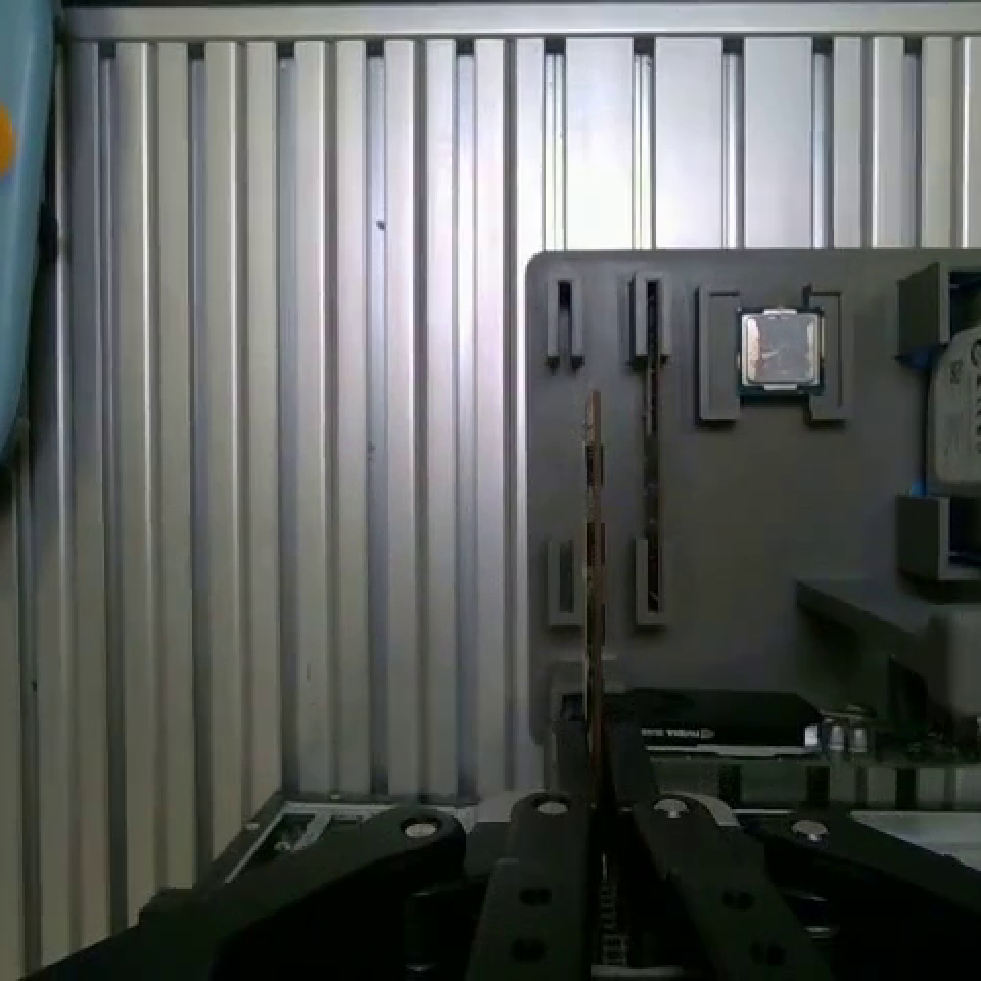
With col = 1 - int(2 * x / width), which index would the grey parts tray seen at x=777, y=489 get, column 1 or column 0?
column 0
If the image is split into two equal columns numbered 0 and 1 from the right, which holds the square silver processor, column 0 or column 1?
column 0
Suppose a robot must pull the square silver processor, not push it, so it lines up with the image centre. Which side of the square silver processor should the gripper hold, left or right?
left
